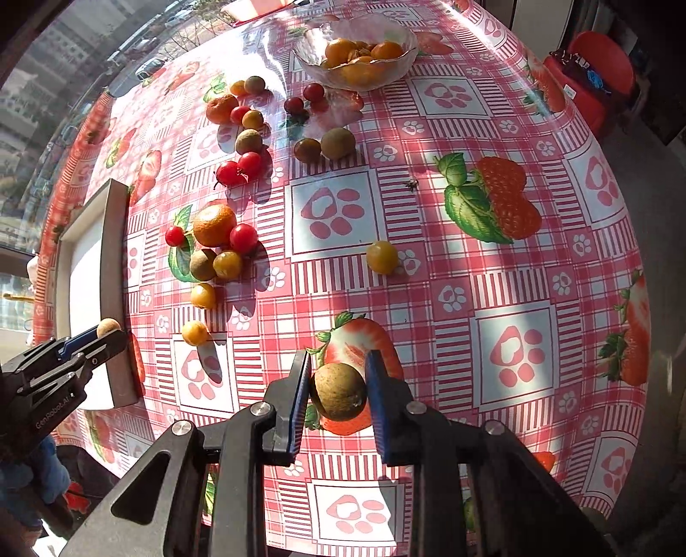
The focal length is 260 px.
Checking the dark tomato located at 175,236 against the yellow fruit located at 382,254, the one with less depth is the yellow fruit.
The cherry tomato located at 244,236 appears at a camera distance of 19 cm.
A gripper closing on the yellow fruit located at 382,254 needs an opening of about 2 cm.
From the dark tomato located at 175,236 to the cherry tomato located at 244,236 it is 8 cm.
